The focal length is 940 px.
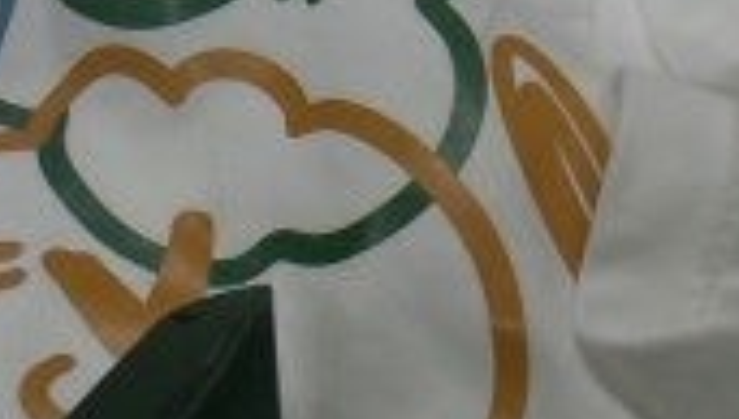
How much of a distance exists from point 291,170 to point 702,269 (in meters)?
0.054

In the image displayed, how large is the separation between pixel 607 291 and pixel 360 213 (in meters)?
0.032

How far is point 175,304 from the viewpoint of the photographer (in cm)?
11.6

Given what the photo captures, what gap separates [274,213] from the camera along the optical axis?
12.2 centimetres

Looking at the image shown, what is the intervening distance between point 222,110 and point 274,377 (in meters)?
0.051

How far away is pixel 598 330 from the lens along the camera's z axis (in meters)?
0.098

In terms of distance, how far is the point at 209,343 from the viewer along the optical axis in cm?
8.7

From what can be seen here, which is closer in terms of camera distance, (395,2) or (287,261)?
(287,261)

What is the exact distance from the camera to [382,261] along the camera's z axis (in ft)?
0.362

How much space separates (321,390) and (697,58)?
0.073 m

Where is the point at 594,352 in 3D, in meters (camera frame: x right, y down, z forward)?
(0.024, 0.015, 0.097)

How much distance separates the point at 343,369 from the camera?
0.342ft

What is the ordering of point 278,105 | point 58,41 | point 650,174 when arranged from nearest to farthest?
point 650,174 < point 278,105 < point 58,41

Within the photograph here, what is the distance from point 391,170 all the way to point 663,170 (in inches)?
1.31

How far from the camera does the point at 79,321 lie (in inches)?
4.59

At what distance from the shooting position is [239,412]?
3.40 inches

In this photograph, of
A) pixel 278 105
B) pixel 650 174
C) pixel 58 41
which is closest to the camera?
pixel 650 174

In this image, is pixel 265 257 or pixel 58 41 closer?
pixel 265 257

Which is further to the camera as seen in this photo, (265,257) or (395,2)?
(395,2)

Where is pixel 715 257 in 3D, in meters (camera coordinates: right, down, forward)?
(0.039, 0.005, 0.102)

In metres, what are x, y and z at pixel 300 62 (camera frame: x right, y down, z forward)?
(-0.009, -0.020, 0.134)

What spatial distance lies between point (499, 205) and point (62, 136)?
67 mm

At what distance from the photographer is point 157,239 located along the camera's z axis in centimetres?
12.5
